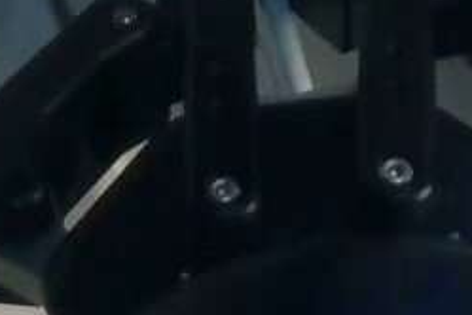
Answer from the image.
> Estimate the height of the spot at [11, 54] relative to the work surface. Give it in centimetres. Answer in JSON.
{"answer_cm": 0.0}
